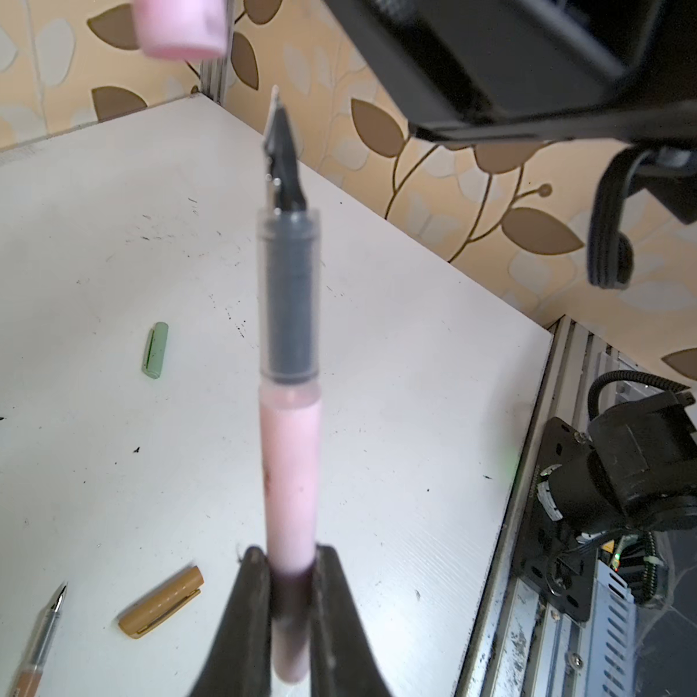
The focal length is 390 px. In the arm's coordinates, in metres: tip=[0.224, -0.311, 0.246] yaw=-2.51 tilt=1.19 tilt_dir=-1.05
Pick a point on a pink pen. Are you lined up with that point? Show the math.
Pink pen: pixel (286, 431)
Spot straight below the gripper: (291, 567)
Gap right in the picture ~ -0.011 m
Gap up in the picture ~ 0.012 m
Picture right, in the arm's axes = (cos(yaw), sin(yaw)) = (cos(-2.51), sin(-2.51)) = (-0.807, -0.590)
Picture up, in the arm's axes = (-sin(yaw), cos(yaw)) = (0.590, -0.807)
Move = gap right * picture right + gap up * picture up = -0.011 * (-0.807, -0.590) + 0.012 * (0.590, -0.807) = (0.016, -0.003) m
Target = tip + move = (0.224, -0.311) + (0.016, -0.003) = (0.240, -0.314) m
Length of the move = sqrt(0.016**2 + (-0.003)**2) = 0.016 m
Lined up (within 0.02 m)? 0.016 < 0.02, so yes
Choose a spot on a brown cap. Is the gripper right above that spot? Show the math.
Brown cap: pixel (154, 608)
Spot straight below the gripper: (291, 567)
Gap right in the picture ~ -0.038 m
Gap up in the picture ~ 0.021 m (measured parallel to the ground, though from here the point appears below the landing spot)
Picture right, in the arm's axes = (cos(yaw), sin(yaw)) = (cos(-2.51), sin(-2.51)) = (-0.807, -0.590)
Picture up, in the arm's axes = (-sin(yaw), cos(yaw)) = (0.590, -0.807)
Move = gap right * picture right + gap up * picture up = -0.038 * (-0.807, -0.590) + 0.021 * (0.590, -0.807) = (0.043, 0.005) m
Target = tip + move = (0.224, -0.311) + (0.043, 0.005) = (0.267, -0.306) m
Length of the move = sqrt(0.043**2 + 0.005**2) = 0.043 m
Lined up (within 0.02 m)? 0.043 >= 0.02, so no
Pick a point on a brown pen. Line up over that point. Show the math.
Brown pen: pixel (31, 674)
Spot straight below the gripper: (291, 567)
Gap right in the picture ~ -0.102 m
Gap up in the picture ~ -0.013 m
Picture right, in the arm's axes = (cos(yaw), sin(yaw)) = (cos(-2.51), sin(-2.51)) = (-0.807, -0.590)
Picture up, in the arm's axes = (-sin(yaw), cos(yaw)) = (0.590, -0.807)
Move = gap right * picture right + gap up * picture up = -0.102 * (-0.807, -0.590) + (-0.013) * (0.590, -0.807) = (0.075, 0.071) m
Target = tip + move = (0.224, -0.311) + (0.075, 0.071) = (0.299, -0.240) m
Length of the move = sqrt(0.075**2 + 0.071**2) = 0.103 m
Lined up before moving (within 0.02 m)? 0.103 >= 0.02, so no
